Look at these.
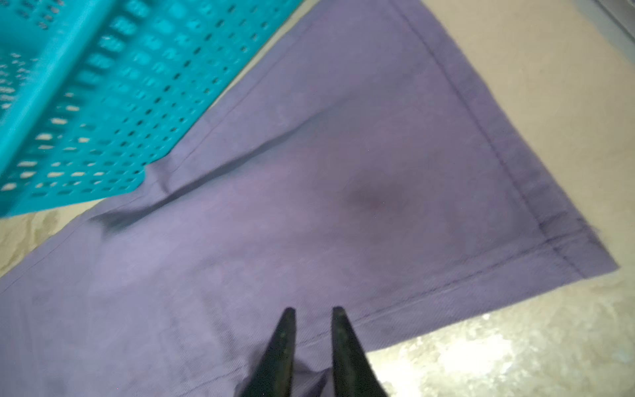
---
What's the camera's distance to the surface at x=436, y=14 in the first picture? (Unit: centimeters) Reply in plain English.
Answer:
That's 14.2cm.
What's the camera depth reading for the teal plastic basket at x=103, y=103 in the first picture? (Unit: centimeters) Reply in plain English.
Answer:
Somewhere near 12.6cm.
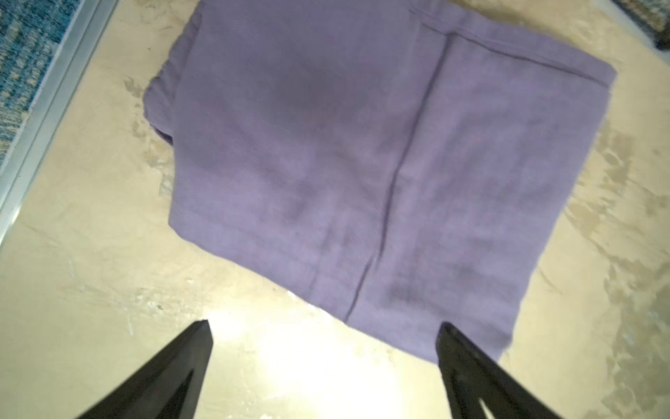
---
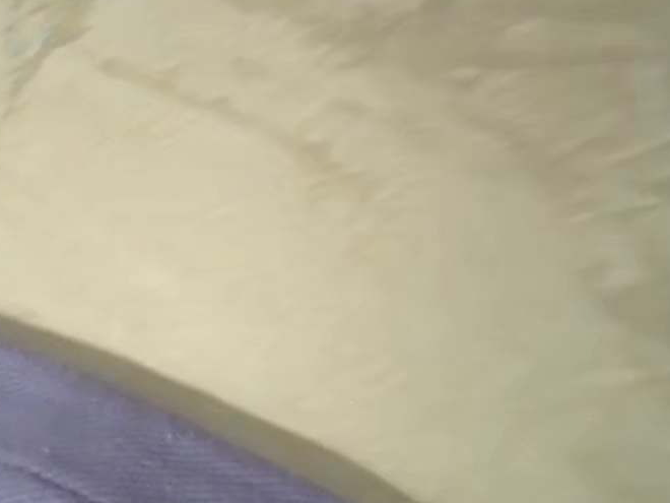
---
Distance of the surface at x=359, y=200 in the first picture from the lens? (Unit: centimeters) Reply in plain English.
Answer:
It's roughly 15.1cm from the lens.
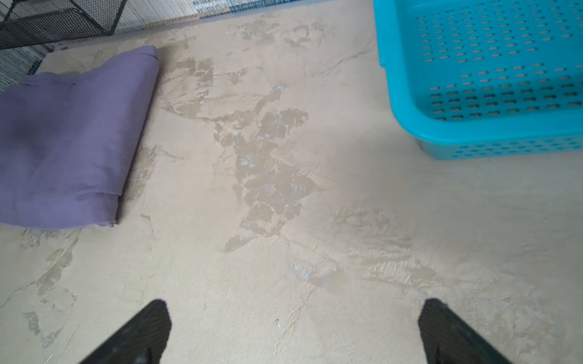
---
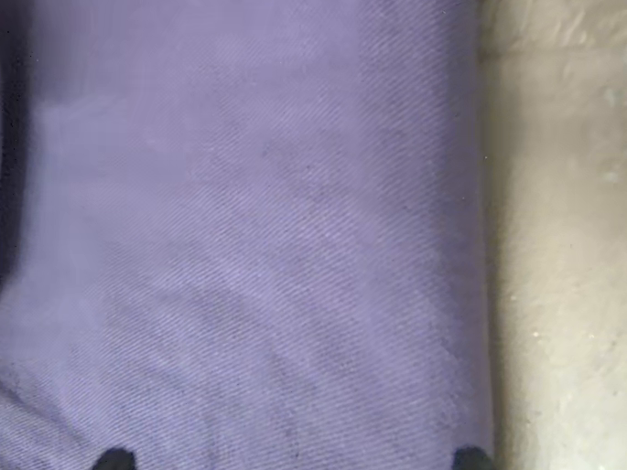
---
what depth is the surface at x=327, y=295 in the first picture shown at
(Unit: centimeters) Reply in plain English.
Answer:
The surface at x=327, y=295 in the first picture shown sits about 15.5cm away.
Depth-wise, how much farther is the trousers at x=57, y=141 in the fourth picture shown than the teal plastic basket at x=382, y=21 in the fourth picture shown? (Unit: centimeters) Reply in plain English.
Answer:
23.1cm more distance.
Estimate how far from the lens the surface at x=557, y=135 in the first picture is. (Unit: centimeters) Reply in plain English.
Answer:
Around 11.9cm.
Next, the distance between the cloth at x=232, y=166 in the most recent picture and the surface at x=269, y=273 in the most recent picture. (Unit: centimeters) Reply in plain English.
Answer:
About 3.2cm.
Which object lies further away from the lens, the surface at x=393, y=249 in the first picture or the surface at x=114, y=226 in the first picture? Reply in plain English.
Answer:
The surface at x=114, y=226 in the first picture sits farther back.
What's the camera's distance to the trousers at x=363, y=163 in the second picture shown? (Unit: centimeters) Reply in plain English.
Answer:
Its depth is about 18.8cm.
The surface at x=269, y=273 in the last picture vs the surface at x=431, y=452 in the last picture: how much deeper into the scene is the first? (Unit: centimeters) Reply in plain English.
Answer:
About 2.6cm further away.
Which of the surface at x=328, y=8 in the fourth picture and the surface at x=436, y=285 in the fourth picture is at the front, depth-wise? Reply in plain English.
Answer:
The surface at x=436, y=285 in the fourth picture is closer.
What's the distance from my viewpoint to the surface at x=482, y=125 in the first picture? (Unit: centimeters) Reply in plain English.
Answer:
That's 13.0cm.
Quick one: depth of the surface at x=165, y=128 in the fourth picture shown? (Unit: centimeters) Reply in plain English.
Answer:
Roughly 38.0cm from the viewpoint.
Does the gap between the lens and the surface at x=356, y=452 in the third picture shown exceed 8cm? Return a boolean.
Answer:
True
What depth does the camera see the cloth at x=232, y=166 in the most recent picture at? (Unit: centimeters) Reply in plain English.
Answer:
18.5cm or so.
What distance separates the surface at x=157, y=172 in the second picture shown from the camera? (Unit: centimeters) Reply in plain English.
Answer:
Around 19.3cm.
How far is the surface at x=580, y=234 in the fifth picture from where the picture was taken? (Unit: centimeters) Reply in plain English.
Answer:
It's about 14.5cm away.
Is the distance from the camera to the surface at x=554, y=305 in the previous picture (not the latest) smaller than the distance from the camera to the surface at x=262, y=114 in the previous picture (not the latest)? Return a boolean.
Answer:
True
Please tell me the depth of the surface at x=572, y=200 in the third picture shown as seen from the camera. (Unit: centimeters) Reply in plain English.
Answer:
It's 13.1cm away.
